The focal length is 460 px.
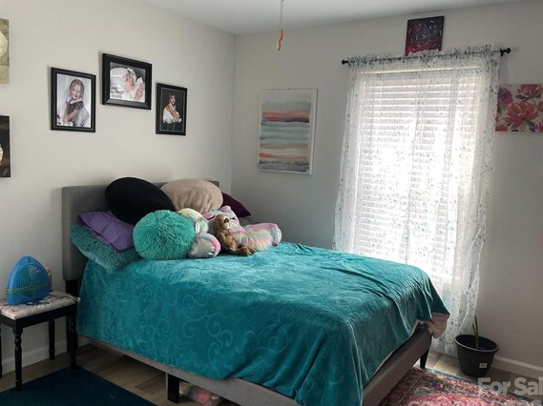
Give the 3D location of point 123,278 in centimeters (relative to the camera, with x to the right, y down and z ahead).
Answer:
(-91, 47, 281)

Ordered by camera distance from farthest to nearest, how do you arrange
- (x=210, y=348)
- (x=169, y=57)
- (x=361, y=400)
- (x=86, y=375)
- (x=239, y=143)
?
(x=239, y=143) > (x=169, y=57) > (x=86, y=375) > (x=210, y=348) > (x=361, y=400)

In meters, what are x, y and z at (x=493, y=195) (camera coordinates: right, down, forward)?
(1.59, -0.05, 3.28)

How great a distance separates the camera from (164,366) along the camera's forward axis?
2.63 m

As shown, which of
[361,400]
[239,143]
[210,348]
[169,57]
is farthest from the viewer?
[239,143]

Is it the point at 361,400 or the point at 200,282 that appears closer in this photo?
the point at 361,400

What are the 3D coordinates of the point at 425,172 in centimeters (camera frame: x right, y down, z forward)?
(117, -24, 349)

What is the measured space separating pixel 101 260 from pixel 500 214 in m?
2.73

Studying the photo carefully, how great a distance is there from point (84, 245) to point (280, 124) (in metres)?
2.06

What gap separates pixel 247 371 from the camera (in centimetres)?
226

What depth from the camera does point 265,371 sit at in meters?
2.21

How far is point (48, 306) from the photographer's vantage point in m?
2.72

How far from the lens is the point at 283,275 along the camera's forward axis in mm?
2735

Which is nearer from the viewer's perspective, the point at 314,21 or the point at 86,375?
the point at 86,375

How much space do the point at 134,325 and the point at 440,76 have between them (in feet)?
9.00

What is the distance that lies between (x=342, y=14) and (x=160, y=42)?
1455mm

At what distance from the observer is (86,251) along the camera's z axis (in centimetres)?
294

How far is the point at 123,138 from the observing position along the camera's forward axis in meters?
3.48

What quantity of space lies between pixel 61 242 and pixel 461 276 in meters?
2.84

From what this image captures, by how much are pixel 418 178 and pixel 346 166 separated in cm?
59

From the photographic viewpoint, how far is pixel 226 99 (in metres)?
4.43

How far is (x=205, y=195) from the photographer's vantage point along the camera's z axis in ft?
11.8

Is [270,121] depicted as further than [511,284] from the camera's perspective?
Yes
